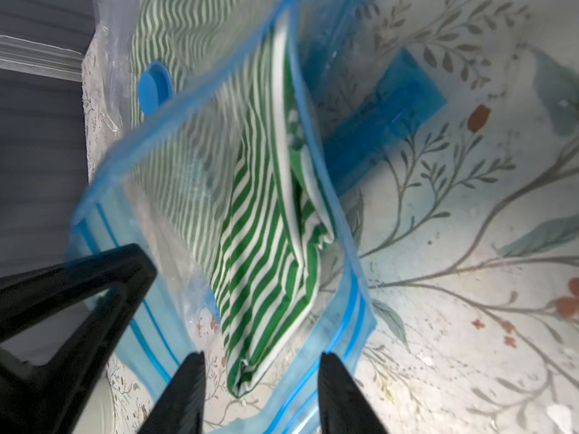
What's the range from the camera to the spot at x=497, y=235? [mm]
128 mm.
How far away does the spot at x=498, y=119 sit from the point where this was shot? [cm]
12.4 cm.
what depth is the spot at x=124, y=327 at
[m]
0.115 m.
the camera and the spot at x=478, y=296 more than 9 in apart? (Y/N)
N.
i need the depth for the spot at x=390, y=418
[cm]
16.7 cm.
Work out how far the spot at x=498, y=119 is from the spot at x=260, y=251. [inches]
4.7 in.
